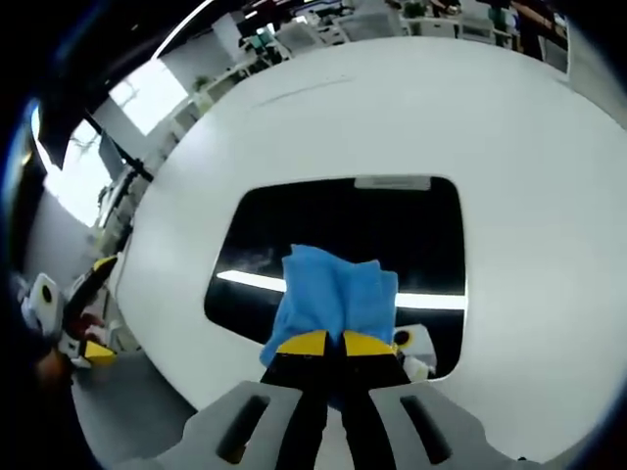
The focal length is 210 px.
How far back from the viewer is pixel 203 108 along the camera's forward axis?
8.719 feet

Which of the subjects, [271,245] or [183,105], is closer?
[271,245]

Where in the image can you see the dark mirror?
(338, 235)

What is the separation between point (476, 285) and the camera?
11.3cm

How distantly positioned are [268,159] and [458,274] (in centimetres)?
26.1

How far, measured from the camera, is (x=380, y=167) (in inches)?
7.41

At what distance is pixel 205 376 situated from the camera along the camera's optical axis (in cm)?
14.9

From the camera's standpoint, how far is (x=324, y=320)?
11.1 centimetres

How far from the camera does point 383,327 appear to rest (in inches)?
4.15

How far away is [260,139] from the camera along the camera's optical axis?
1.013 ft

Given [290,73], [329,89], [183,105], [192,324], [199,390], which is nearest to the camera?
[199,390]

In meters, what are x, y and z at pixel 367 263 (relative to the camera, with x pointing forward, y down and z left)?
(0.121, 0.014, -0.026)

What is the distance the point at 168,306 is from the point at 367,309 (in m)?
0.262

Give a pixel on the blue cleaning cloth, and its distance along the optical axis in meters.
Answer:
[333,294], 0.118 meters

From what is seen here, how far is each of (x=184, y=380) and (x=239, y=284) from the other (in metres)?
0.146

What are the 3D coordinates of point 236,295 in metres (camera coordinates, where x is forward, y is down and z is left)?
(0.172, 0.051, 0.080)

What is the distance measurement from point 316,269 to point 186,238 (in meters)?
0.240

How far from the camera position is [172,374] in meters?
0.161

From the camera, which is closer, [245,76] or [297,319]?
[297,319]
